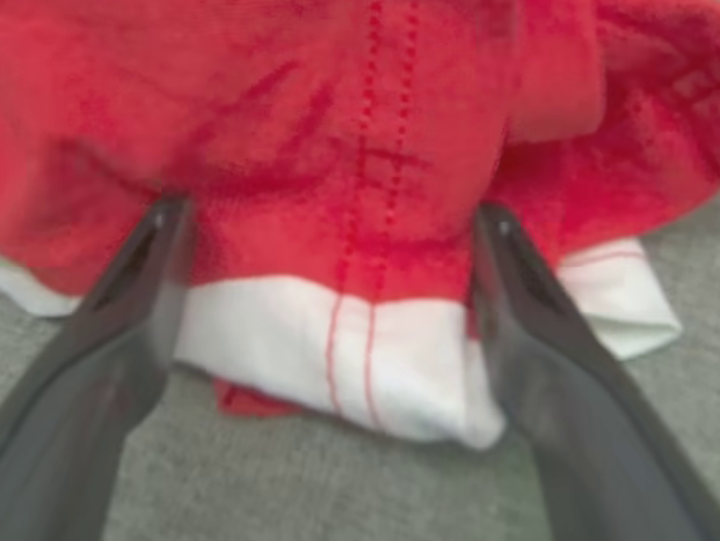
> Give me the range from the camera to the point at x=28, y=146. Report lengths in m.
0.094m
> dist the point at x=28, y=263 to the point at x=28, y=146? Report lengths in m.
0.022m
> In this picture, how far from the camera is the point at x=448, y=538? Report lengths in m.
0.096m
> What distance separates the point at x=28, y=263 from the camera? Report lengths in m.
0.107m
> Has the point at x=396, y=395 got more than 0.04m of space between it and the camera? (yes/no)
Yes
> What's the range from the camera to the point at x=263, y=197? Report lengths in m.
0.099m
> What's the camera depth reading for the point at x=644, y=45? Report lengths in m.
0.094m
